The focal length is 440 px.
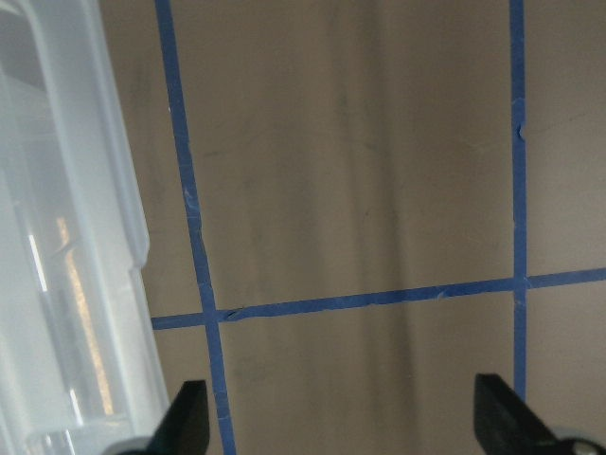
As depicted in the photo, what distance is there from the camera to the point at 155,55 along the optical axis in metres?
0.292

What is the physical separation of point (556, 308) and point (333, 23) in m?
0.272

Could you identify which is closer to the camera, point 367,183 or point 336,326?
point 367,183

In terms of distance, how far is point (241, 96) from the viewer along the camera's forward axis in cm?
30.0

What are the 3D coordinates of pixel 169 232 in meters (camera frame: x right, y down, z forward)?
(-0.097, 0.004, 0.317)

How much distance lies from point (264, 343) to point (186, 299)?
0.069 metres

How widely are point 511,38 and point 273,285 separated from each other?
0.792 ft

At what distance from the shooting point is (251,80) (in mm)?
298

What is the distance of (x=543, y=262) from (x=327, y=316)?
0.171 meters

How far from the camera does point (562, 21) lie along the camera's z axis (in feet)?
0.987

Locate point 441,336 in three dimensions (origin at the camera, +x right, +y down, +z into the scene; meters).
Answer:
(0.107, 0.086, 0.345)

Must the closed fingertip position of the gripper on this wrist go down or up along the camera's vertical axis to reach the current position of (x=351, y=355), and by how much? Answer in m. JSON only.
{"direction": "down", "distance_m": 0.043}

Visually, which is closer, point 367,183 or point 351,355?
point 367,183

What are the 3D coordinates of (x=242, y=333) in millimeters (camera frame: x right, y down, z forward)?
(-47, 80, 335)

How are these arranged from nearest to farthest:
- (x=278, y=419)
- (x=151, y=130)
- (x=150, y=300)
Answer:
(x=151, y=130) < (x=150, y=300) < (x=278, y=419)

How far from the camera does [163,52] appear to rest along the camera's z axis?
0.292 metres

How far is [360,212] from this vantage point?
32.1 cm

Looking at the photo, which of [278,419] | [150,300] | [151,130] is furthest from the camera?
[278,419]

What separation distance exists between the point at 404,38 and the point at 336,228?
0.455 feet

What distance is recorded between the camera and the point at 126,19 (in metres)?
0.287

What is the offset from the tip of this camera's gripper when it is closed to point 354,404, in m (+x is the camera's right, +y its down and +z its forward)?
(0.028, 0.084, 0.193)

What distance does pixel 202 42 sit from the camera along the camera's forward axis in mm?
292

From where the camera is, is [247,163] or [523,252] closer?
[247,163]

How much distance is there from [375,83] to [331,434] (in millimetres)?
274

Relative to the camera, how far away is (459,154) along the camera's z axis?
31.6cm

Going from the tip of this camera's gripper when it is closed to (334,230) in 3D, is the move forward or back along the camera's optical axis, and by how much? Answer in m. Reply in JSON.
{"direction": "forward", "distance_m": 0.163}

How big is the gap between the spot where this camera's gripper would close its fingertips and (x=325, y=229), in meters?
0.172
